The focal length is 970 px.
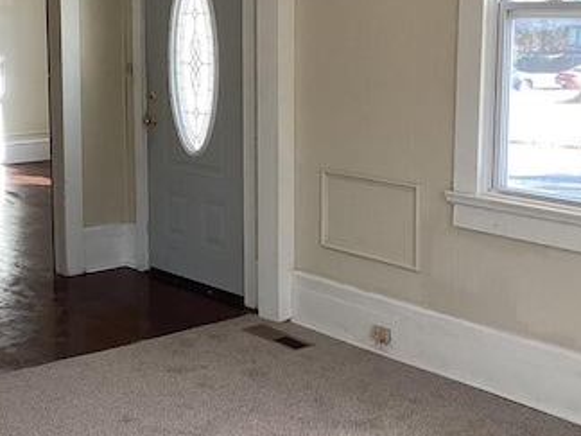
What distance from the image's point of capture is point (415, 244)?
14.2 feet

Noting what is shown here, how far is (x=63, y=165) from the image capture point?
566cm

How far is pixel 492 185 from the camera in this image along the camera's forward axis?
4.02 metres

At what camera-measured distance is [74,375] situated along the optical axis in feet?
13.7

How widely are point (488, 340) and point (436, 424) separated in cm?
47

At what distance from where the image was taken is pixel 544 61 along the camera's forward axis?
12.4ft

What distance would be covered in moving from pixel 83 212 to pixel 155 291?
721mm

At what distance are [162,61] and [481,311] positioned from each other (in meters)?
2.46

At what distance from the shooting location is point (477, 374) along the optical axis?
4.15 meters

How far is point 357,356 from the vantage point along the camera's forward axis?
4495 millimetres

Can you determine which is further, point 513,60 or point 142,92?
point 142,92

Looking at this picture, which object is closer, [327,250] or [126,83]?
[327,250]

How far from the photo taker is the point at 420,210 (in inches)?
168

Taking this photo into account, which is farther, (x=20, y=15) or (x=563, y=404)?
(x=20, y=15)

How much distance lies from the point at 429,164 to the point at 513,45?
24.6 inches

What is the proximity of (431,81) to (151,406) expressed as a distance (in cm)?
176

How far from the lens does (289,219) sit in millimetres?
4876

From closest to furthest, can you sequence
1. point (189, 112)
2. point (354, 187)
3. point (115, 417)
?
point (115, 417) → point (354, 187) → point (189, 112)

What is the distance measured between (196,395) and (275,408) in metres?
0.34

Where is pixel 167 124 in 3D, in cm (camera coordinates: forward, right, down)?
(562, -72, -54)

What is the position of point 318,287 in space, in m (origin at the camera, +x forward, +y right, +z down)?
(4.81, 0.13, 0.34)

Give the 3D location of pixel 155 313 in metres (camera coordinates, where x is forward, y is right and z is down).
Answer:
(5.11, -0.71, 0.50)

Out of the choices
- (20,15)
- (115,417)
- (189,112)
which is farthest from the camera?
(20,15)
